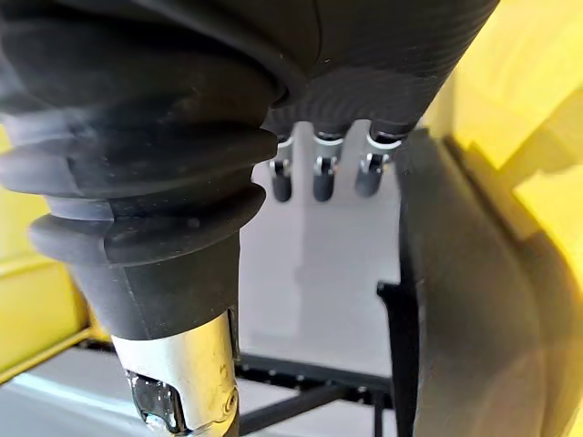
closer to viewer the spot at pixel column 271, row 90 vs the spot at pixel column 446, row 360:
The spot at pixel column 271, row 90.
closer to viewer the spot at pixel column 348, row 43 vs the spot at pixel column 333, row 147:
The spot at pixel column 348, row 43.
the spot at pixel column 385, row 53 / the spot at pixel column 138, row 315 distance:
0.093 meters.
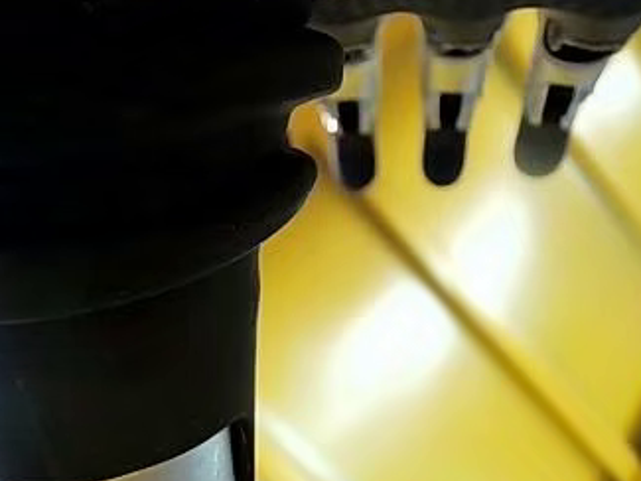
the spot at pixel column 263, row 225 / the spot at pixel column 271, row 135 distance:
0.010 meters.
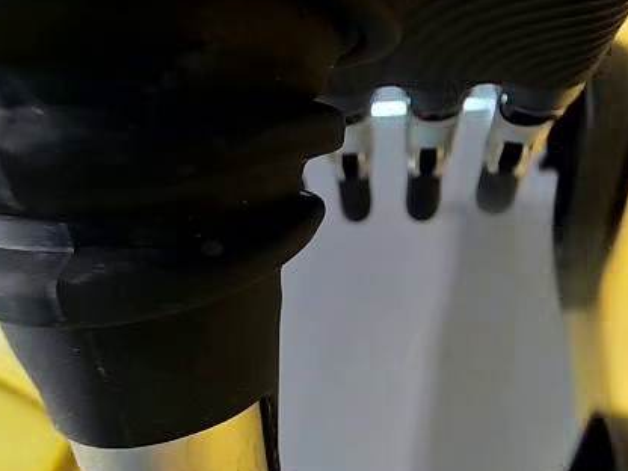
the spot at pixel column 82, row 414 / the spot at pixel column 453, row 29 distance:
0.089 meters.
